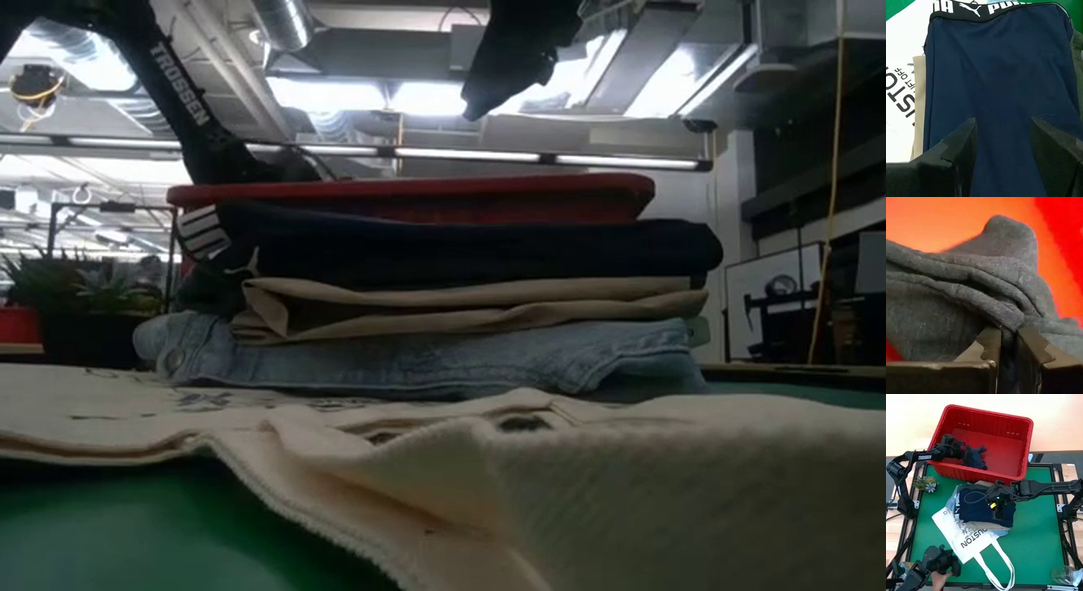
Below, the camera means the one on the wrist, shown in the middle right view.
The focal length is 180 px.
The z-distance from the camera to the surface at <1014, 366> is 0.091 metres.
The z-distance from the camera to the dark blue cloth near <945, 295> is 0.100 metres.
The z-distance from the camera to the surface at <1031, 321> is 0.098 metres.
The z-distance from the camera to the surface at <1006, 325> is 0.087 metres.
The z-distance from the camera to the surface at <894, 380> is 0.036 metres.
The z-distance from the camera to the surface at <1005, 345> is 0.089 metres.
